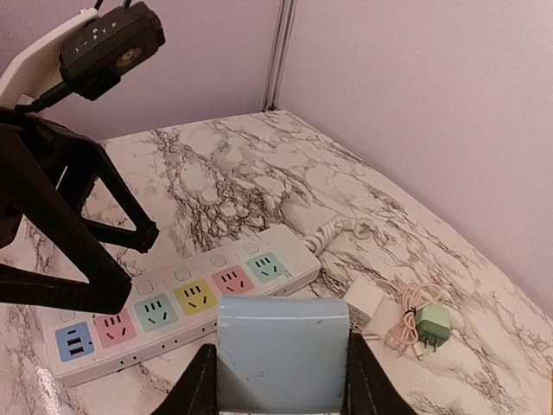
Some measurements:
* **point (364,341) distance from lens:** 0.085 meters.
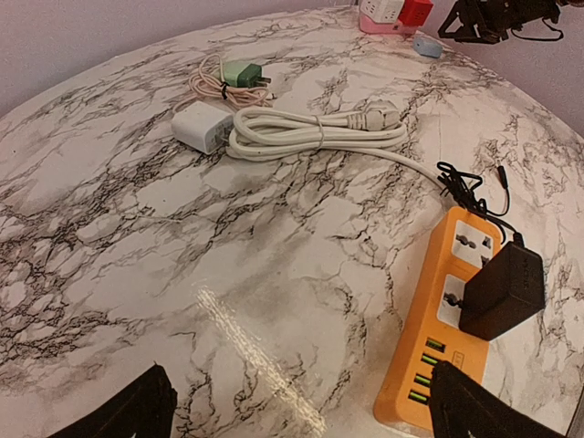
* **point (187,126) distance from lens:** 0.248 meters.
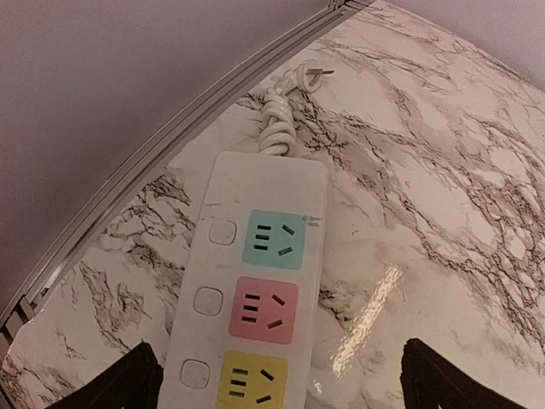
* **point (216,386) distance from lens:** 0.132 meters.
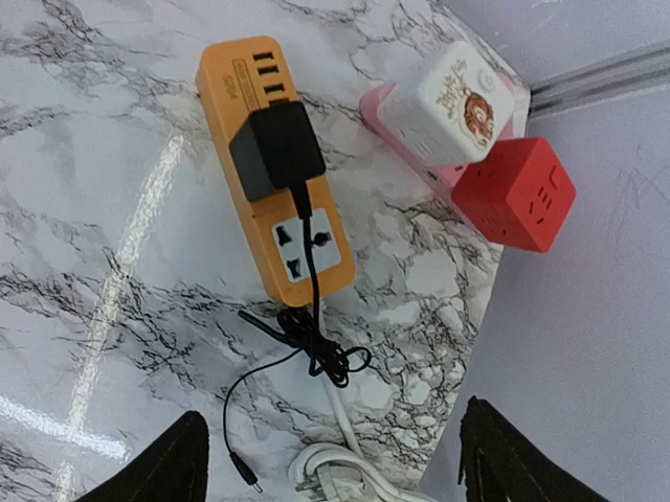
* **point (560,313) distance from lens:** 0.274 meters.
